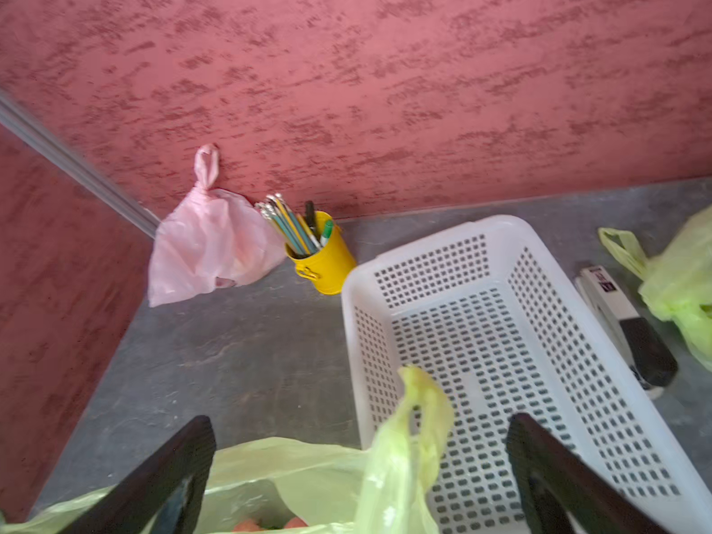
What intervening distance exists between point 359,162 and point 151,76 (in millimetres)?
351

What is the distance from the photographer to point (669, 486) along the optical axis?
25.2cm

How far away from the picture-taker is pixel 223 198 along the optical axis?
63.6cm

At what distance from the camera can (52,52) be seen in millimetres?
464

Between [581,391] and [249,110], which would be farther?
[249,110]

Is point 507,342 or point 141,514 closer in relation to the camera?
point 141,514

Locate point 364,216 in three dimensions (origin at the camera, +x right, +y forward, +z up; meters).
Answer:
(0.019, 0.660, 0.104)

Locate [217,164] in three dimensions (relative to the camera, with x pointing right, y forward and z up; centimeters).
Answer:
(-27.0, 58.5, 18.7)

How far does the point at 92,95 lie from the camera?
1.709 feet

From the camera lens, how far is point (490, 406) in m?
0.400

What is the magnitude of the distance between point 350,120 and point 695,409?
1.773 ft

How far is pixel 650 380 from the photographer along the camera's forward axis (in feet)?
1.054

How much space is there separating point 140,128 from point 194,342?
0.398 meters

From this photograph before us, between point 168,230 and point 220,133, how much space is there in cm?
19.6

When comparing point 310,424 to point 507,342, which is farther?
point 310,424

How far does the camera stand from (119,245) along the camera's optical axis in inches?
29.51

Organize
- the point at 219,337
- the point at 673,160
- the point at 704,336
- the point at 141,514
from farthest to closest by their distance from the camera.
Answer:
the point at 219,337, the point at 673,160, the point at 704,336, the point at 141,514

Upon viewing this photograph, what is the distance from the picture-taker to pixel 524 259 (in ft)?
1.299

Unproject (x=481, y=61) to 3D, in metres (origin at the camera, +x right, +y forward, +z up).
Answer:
(0.160, 0.383, 0.246)

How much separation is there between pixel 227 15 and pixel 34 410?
29.87 inches

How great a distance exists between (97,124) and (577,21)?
0.781m

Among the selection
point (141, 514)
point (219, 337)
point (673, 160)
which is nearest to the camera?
point (141, 514)

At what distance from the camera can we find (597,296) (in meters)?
0.387
